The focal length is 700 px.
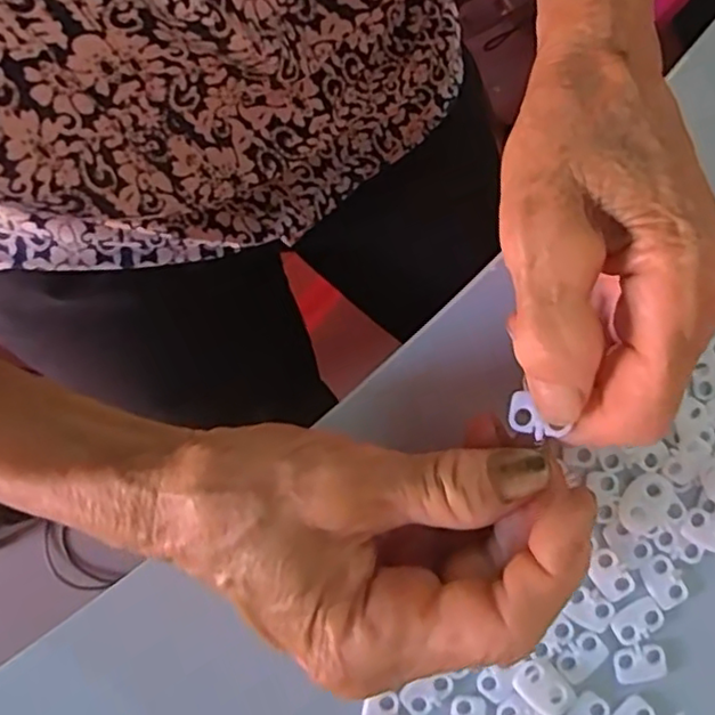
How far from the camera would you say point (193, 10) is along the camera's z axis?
0.806 feet

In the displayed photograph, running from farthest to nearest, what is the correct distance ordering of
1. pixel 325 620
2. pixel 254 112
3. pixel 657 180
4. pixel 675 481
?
pixel 254 112
pixel 675 481
pixel 325 620
pixel 657 180

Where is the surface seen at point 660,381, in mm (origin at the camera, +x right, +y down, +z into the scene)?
(76, 6, 170)

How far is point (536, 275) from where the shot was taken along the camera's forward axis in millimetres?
174

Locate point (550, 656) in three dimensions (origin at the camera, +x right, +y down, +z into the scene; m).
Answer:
(0.069, 0.105, 0.248)

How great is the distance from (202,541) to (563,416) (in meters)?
0.10

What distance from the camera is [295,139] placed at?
0.36 m

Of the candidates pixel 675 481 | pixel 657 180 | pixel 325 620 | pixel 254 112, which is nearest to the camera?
pixel 657 180

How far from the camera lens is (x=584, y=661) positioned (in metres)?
0.25

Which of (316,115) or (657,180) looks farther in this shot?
(316,115)

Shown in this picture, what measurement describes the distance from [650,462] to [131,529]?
17.0cm

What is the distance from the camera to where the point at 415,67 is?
1.281ft

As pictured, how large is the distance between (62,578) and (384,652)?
0.93 m

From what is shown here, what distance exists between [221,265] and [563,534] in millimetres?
326

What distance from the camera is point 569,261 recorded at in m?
0.17

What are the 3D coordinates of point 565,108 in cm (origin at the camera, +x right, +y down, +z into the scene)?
(5.5, -6.6, 17.8)

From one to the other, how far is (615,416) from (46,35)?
0.23 metres

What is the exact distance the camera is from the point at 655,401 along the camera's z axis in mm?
172

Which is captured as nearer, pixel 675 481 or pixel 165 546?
pixel 165 546

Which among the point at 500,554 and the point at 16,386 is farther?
the point at 16,386

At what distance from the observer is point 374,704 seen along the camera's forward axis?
253 millimetres

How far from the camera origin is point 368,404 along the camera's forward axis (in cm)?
25.9

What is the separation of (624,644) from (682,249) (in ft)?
0.50
